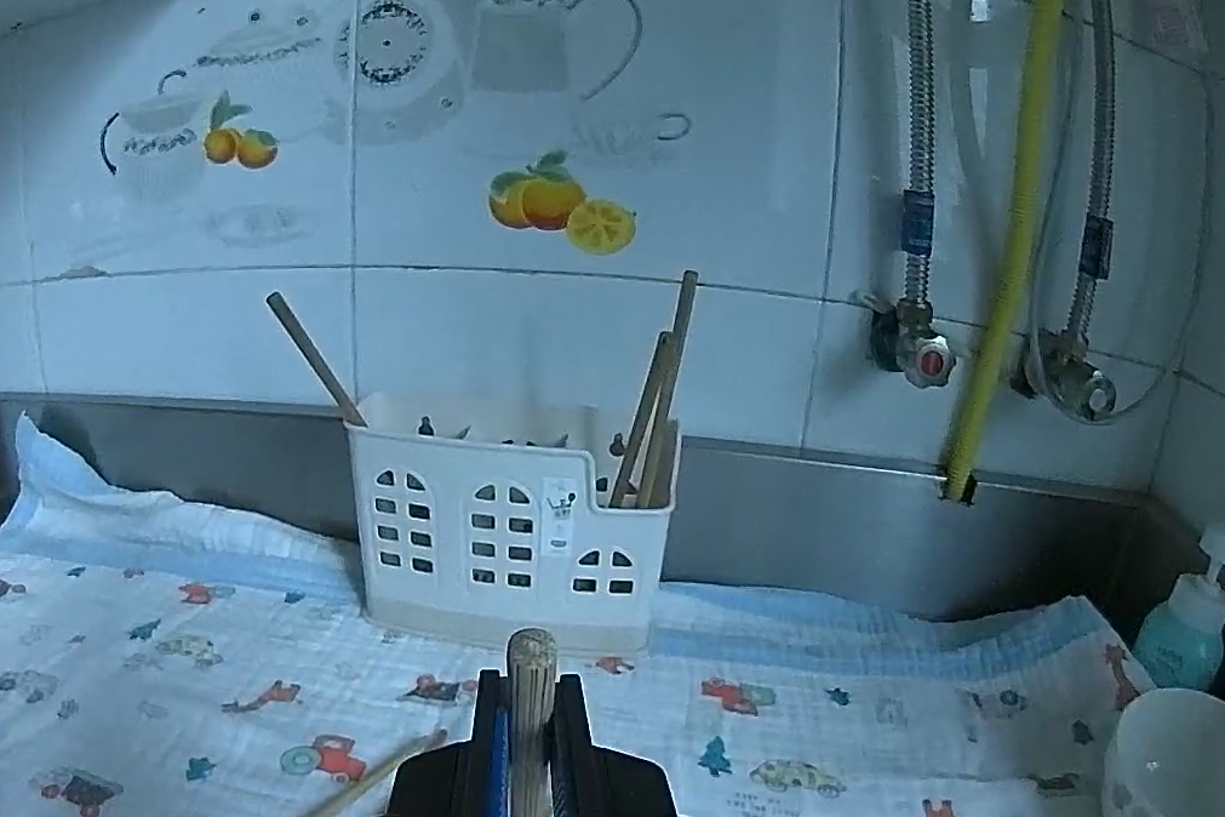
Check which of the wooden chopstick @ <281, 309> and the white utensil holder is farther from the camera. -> The white utensil holder
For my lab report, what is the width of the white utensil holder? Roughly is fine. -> 187 mm
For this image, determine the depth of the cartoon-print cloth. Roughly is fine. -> 406 mm
